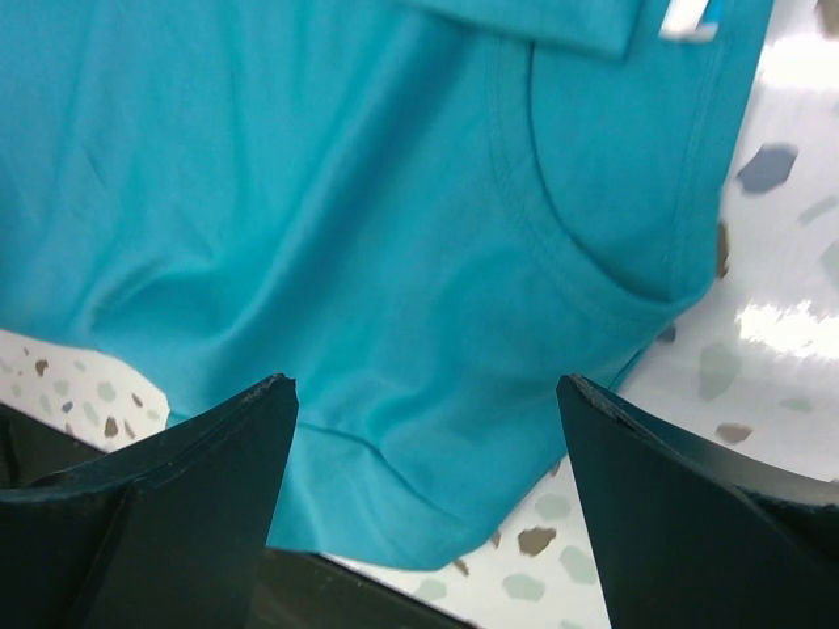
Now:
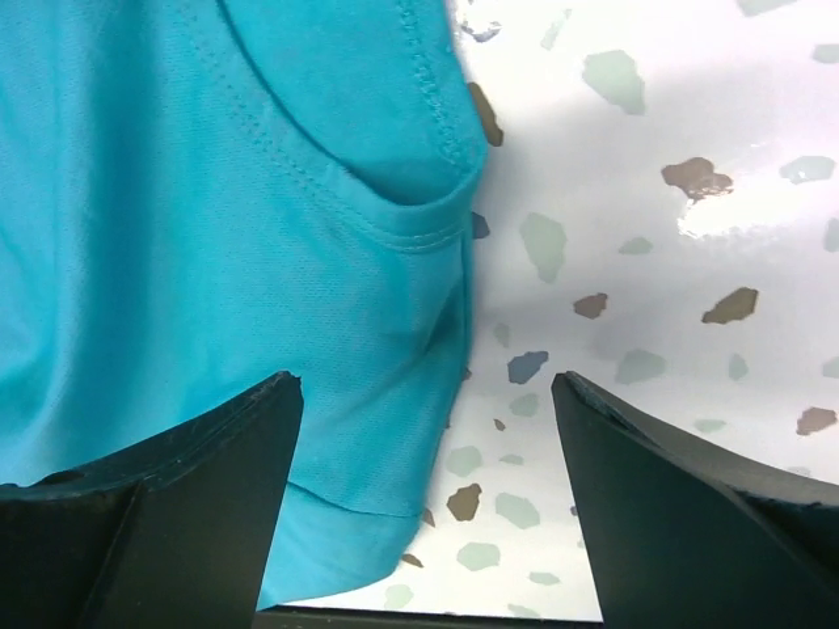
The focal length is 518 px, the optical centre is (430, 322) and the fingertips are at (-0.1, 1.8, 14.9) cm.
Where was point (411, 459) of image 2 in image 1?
[508, 485]
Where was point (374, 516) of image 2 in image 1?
[453, 519]
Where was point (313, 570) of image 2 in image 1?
[375, 539]
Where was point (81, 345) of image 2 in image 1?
[282, 287]
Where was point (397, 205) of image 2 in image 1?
[605, 282]
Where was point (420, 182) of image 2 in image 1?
[634, 276]
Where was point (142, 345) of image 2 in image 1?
[319, 301]
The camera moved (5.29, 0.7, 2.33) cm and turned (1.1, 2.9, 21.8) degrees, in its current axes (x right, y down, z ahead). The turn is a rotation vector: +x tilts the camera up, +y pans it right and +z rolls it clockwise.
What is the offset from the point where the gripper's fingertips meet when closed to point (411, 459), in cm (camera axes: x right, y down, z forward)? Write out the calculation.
In image 1: (508, 485)
Lens distortion: small
With the camera's turn undone = (508, 485) rotated by (-1.1, -2.9, -21.8) degrees = (539, 459)
Disparity in x = 539 - 411 = 128 px
Pixels from centre = 539 - 430 = 109 px
Depth = (focal length × move right - pixels from centre × move ahead) / disparity = (518 × 5.29 - 109 × 2.33) / 128 = (2740.22 - 253.97) / 128 = 2486.25 / 128 = 19.4 cm
Right of the camera = (x - centre x) × depth / focal length = (411 - 430) × 19.4 / 518 = -0.7 cm
Down from the camera = (y - centre y) × depth / focal length = (459 - 322) × 19.4 / 518 = 5.1 cm
Offset = (right, down, depth) - fingertips = (-0.7, 5.1, 19.4) - (-0.1, 1.8, 14.9) = (-0.6, 3.3, 4.5) cm
If I closed now, would that point be between the fingertips? no
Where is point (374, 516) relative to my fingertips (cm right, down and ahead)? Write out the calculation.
In image 1: (453, 519)
Lens distortion: small
With the camera's turn undone = (453, 519) rotated by (-1.1, -2.9, -21.8) degrees = (501, 511)
Disparity in x = 501 - 374 = 127 px
Pixels from centre = 501 - 430 = 71 px
Depth = (focal length × move right - pixels from centre × move ahead) / disparity = (518 × 5.29 - 71 × 2.33) / 127 = (2740.22 - 165.43) / 127 = 2574.79 / 127 = 20.3 cm
Right of the camera = (x - centre x) × depth / focal length = (374 - 430) × 20.3 / 518 = -2.2 cm
Down from the camera = (y - centre y) × depth / focal length = (516 - 322) × 20.3 / 518 = 7.6 cm
Offset = (right, down, depth) - fingertips = (-2.2, 7.6, 20.3) - (-0.1, 1.8, 14.9) = (-2.1, 5.8, 5.4) cm
If I closed now, would that point be between the fingertips? no
